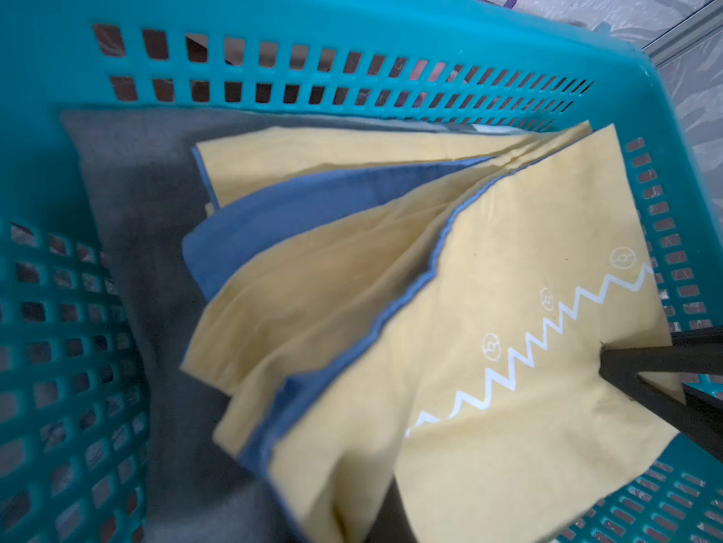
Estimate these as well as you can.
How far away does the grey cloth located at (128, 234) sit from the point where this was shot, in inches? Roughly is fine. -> Around 4 in
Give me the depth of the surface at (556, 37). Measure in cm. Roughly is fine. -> Around 15 cm
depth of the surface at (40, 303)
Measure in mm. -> Around 90 mm
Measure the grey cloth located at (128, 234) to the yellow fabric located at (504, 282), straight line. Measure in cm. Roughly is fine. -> Around 17 cm
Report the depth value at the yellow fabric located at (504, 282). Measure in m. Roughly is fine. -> Around 0.17 m
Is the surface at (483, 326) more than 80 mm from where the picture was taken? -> Yes
